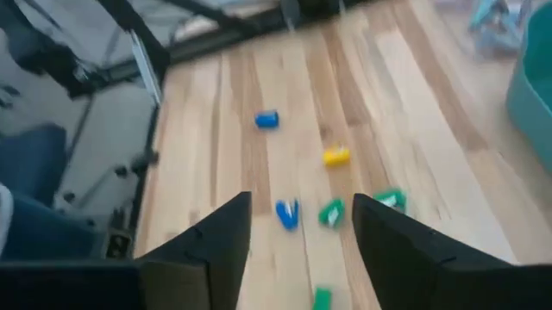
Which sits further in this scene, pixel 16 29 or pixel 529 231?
pixel 16 29

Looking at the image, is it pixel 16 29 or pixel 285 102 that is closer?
pixel 285 102

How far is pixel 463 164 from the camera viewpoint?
0.351 meters

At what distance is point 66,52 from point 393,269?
2.639ft

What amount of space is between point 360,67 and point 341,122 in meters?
0.119

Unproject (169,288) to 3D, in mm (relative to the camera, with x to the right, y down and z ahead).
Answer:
(-17, 20, 43)

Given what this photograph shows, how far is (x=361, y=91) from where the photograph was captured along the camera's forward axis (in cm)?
45.7

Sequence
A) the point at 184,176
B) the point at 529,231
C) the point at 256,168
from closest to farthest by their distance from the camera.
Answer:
1. the point at 529,231
2. the point at 256,168
3. the point at 184,176

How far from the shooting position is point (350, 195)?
14.79 inches

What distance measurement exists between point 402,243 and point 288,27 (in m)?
0.600

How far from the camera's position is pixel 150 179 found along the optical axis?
502 mm

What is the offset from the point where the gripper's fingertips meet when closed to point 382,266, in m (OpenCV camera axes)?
(0.020, 0.014, -0.028)

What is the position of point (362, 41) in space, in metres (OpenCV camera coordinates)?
(0.158, -0.211, 0.512)

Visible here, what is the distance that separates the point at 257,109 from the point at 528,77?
0.391m

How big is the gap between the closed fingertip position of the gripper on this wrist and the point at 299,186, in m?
0.298

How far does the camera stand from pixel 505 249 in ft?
0.967

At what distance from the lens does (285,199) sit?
40.2 cm

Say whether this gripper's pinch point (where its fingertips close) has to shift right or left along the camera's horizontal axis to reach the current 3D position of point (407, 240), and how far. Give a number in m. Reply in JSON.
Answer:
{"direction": "right", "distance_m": 0.021}

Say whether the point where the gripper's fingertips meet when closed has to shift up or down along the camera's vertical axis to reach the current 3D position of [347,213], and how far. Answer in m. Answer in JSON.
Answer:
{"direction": "down", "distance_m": 0.056}

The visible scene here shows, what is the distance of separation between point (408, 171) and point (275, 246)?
0.202 metres

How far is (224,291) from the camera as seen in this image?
0.235 feet

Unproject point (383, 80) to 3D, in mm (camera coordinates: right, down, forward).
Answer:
(174, -124, 454)

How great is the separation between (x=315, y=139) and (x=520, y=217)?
0.868ft

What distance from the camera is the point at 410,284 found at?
0.067 meters

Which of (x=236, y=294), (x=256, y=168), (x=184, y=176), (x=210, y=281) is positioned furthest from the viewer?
(x=184, y=176)

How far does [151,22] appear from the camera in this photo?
26.10 inches

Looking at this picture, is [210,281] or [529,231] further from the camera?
[529,231]
